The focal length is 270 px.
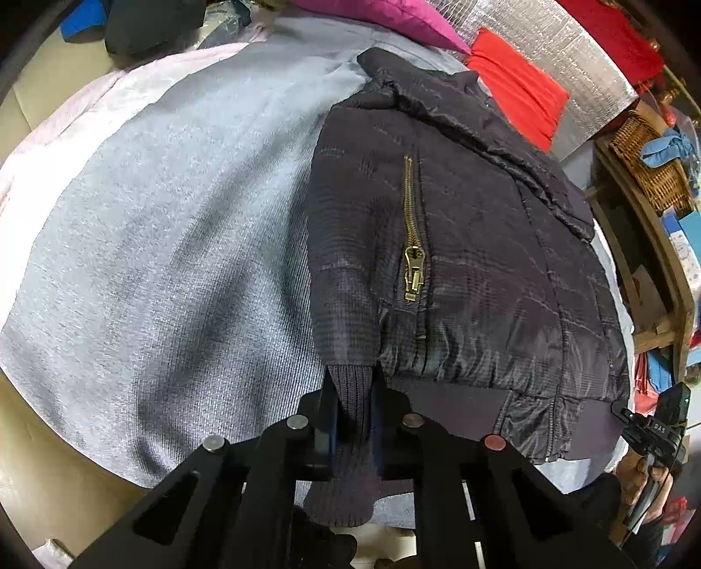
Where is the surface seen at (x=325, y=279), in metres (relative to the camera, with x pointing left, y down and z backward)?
(0.010, -0.009, -0.117)

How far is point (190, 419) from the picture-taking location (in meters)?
0.100

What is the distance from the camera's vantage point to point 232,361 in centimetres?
11.4

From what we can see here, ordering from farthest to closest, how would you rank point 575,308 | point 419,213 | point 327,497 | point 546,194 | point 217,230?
point 546,194 → point 575,308 → point 419,213 → point 217,230 → point 327,497

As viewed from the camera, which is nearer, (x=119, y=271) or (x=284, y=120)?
(x=119, y=271)

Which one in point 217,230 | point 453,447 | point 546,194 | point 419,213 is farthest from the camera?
point 546,194

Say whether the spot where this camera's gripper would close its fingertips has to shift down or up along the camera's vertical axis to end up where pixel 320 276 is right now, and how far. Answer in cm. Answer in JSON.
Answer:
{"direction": "up", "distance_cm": 4.5}

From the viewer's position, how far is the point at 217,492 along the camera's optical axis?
0.049 m

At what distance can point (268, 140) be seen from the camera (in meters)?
0.170

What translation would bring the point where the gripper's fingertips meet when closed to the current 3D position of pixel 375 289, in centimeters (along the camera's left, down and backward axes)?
(-1.4, -4.0, 0.0)

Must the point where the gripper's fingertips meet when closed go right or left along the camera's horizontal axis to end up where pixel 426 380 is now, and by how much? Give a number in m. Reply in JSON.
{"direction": "right", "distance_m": 0.042}

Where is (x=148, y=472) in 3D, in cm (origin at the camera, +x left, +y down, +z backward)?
(9.5, 8.3, -8.1)

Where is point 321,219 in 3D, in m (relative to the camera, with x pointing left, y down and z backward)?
(0.013, -0.040, -0.130)

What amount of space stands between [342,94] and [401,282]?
228mm

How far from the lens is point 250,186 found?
0.147 metres

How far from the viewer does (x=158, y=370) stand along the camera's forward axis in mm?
98

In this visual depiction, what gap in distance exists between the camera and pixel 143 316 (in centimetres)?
10.3

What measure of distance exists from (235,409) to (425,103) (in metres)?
0.339

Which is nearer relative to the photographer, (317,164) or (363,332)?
(363,332)

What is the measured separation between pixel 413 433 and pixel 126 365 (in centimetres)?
12.7

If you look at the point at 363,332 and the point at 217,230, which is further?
the point at 217,230

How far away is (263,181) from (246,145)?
4.6cm

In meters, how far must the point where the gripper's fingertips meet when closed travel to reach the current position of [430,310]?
0.052

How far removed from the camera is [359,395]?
0.100 meters

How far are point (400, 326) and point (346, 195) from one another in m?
0.077

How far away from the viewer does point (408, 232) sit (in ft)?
0.505

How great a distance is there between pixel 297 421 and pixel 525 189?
15.07 inches
